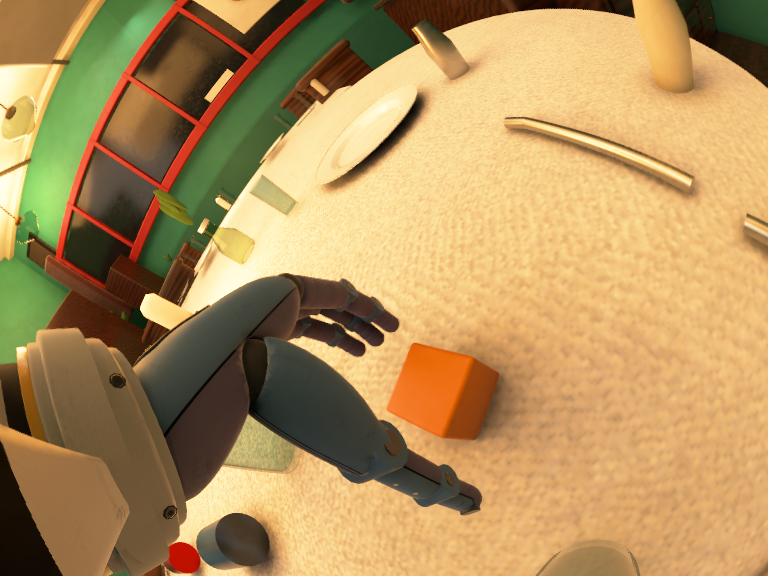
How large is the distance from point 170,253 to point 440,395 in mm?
3904

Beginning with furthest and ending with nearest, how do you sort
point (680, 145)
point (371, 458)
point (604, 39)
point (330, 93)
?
point (330, 93) → point (604, 39) → point (680, 145) → point (371, 458)

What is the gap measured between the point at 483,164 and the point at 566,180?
0.106 meters

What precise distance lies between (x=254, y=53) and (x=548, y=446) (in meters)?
3.322

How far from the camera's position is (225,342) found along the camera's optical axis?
0.074m

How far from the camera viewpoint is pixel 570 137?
20.8cm

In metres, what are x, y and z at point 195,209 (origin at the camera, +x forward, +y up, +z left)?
(2.815, 0.902, 2.166)

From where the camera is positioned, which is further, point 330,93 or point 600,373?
point 330,93

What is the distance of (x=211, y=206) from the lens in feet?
9.322

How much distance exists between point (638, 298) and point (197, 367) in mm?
219

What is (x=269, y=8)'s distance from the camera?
1.780 meters

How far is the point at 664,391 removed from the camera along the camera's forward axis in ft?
0.336

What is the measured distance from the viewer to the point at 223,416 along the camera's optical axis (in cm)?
6.1

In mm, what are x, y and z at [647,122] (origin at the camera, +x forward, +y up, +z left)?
(160, 152, -242)

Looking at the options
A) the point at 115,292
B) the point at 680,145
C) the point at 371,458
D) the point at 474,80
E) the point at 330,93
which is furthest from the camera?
the point at 115,292

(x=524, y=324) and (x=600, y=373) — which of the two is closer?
(x=600, y=373)

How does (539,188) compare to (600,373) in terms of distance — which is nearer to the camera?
(600,373)

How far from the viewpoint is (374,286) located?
12.81 inches

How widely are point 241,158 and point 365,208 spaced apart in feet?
9.800

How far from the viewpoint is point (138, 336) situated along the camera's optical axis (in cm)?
251.0

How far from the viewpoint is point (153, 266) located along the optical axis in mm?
2942

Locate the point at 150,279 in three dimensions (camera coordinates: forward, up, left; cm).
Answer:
(274.3, 10.2, 279.5)

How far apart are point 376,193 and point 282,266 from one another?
256 millimetres
